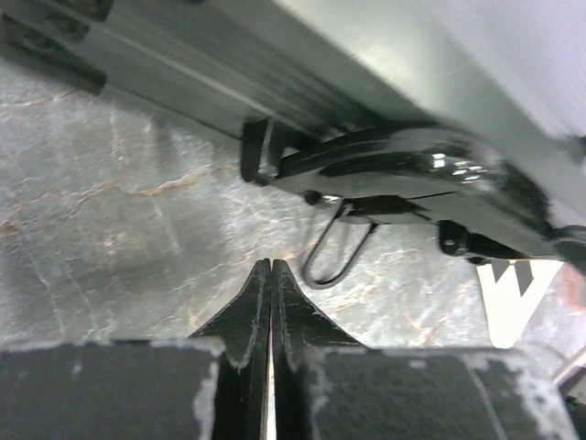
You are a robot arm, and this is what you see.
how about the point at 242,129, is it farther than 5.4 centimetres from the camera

yes

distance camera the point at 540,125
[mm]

approx. 113 millimetres

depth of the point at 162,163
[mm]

approx. 147 millimetres

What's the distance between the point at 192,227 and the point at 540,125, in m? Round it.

approx. 0.12 metres

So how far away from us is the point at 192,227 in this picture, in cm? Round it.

approx. 15 centimetres

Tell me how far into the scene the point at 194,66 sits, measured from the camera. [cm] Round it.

approx. 9 centimetres

